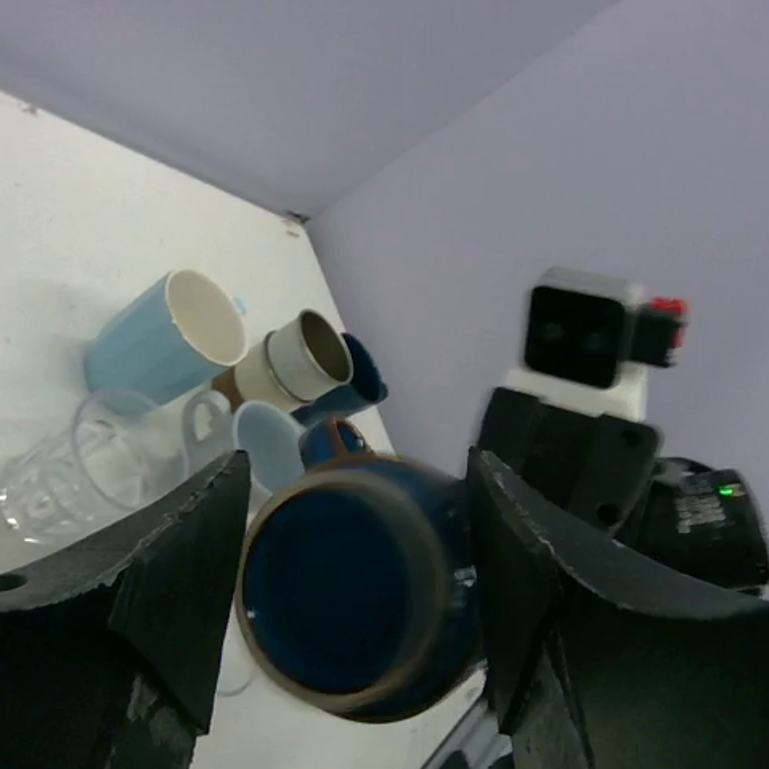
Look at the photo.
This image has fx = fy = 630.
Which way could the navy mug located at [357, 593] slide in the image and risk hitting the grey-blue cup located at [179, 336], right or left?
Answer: left
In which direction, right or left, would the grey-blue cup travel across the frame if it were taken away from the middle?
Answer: left
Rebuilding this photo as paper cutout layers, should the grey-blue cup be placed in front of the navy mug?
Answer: no
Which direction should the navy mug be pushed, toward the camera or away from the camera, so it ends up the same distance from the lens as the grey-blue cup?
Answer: away from the camera
